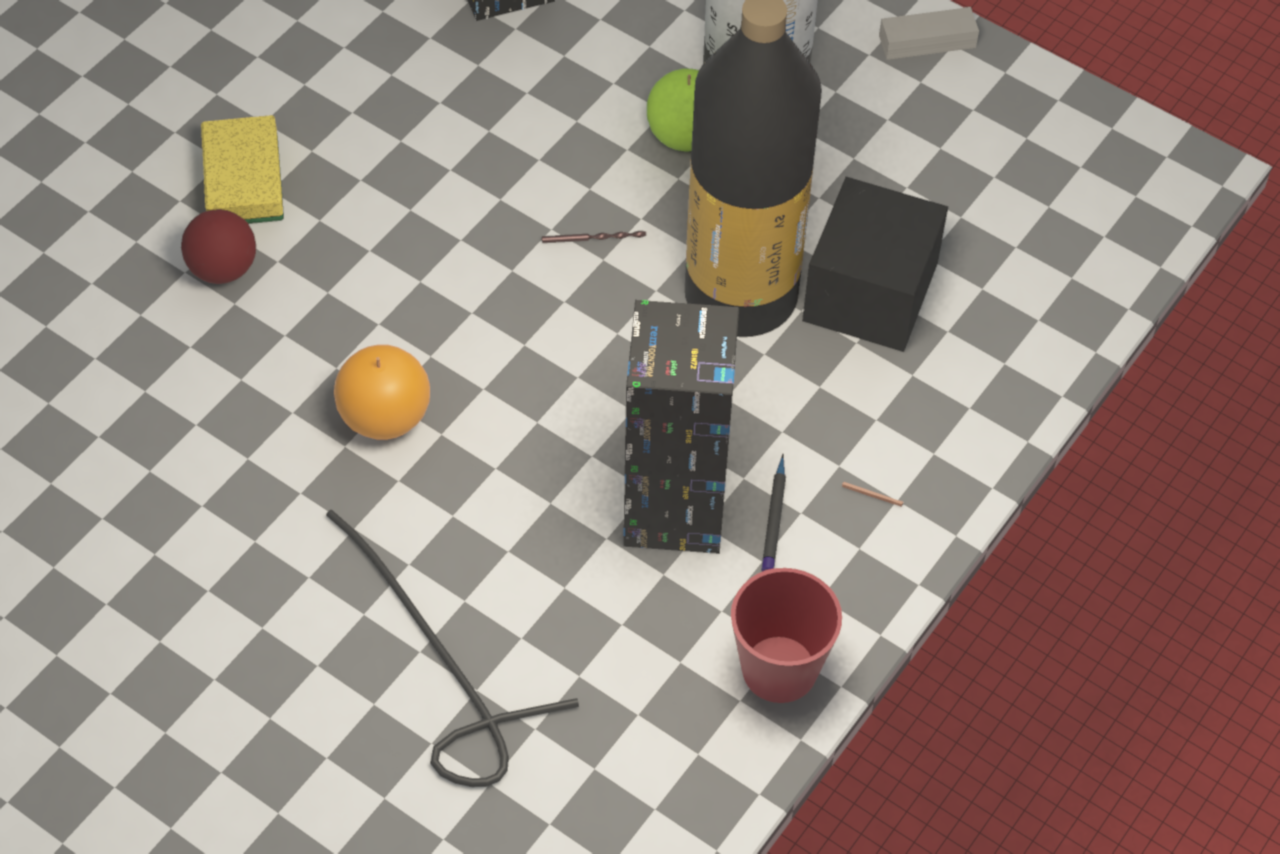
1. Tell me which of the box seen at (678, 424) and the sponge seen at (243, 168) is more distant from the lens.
The more distant is the sponge.
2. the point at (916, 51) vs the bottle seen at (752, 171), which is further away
The point at (916, 51) is more distant.
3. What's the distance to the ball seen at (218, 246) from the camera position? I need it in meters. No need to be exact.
About 1.8 meters from the camera.
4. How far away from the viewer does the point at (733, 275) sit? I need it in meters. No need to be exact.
Estimated at 1.8 meters.
